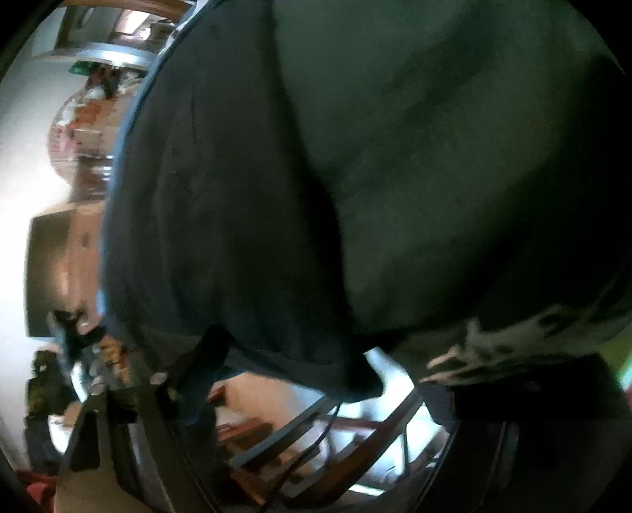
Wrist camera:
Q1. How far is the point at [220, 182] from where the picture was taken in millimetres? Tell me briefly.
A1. Approximately 85 mm.

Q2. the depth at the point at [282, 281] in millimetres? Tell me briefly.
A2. Somewhere near 78 mm.

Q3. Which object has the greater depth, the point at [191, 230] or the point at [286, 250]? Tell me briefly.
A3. The point at [191, 230], by depth.

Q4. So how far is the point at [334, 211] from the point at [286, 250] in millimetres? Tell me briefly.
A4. 19 mm or so.

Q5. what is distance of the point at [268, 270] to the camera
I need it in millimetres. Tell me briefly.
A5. That's 79 mm.

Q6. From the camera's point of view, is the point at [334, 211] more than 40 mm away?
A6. yes

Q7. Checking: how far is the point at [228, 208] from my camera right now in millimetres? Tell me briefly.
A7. It's about 84 mm away.

